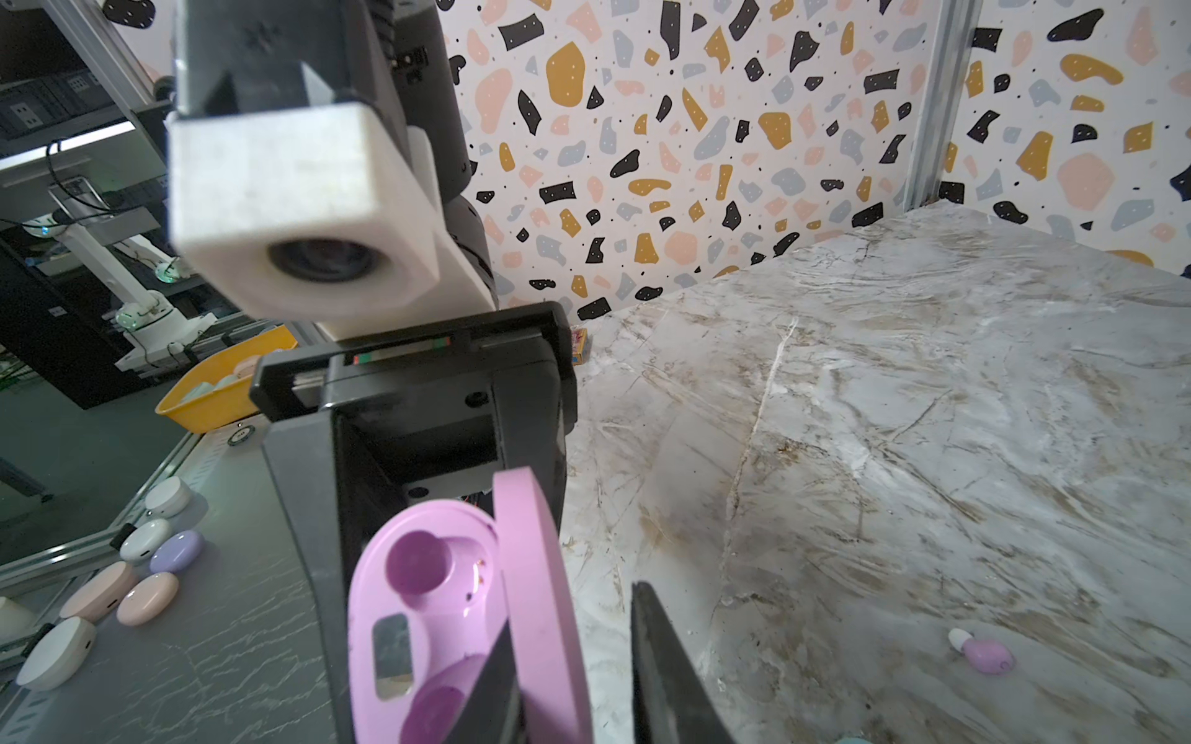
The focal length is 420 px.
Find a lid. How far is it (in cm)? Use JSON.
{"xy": [541, 612], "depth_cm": 6.7}
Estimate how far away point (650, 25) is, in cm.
53.9
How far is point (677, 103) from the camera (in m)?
0.593
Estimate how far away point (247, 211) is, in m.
0.061
